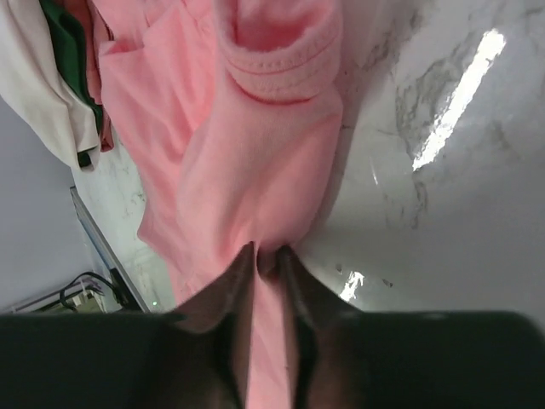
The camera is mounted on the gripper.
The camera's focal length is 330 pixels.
Input: How far the fingers are from the pink cloth @ (x=222, y=101)? A rough figure will do. Reply in plain English.
Output: Distance from the fingertips to the pink cloth @ (x=222, y=101): 0.07 m.
